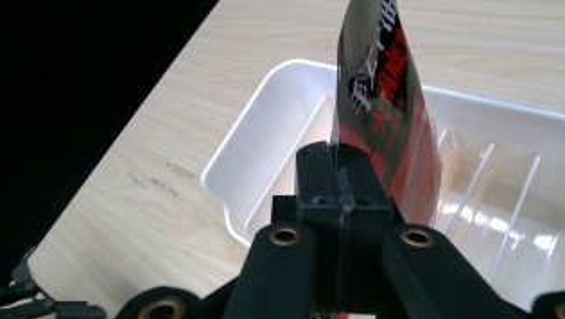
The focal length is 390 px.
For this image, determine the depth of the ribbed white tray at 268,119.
314 millimeters.
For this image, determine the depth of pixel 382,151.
128 millimeters.
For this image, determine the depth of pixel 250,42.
486 millimeters.
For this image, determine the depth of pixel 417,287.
60 millimeters.
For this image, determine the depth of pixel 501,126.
229 millimeters.
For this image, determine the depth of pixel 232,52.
493 millimeters.
